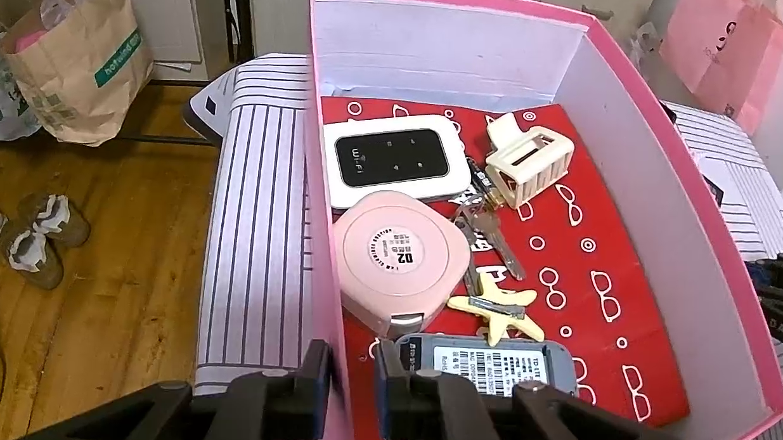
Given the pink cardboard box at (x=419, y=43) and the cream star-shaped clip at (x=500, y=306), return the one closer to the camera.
The cream star-shaped clip, by the look of it.

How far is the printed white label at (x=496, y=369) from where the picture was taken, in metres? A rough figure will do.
About 0.23 m.

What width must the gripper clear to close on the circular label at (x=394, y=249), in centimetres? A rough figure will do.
It measures about 3 cm.

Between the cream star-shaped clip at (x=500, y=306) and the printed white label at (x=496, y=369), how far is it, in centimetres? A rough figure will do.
Roughly 4 cm in a straight line.

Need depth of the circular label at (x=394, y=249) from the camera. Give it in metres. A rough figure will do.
Roughly 0.25 m.

